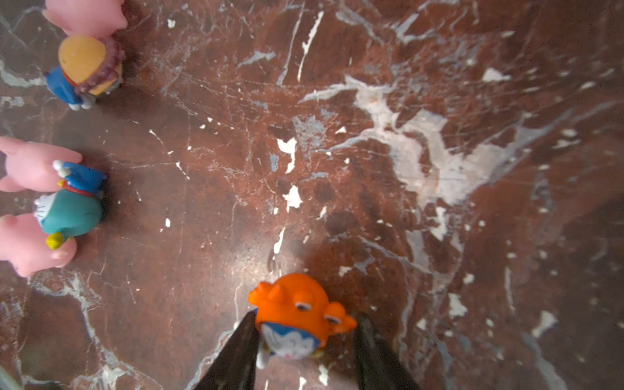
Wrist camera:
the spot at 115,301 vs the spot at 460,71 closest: spot at 460,71
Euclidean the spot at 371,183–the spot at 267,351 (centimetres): 7.8
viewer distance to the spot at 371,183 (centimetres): 10.0
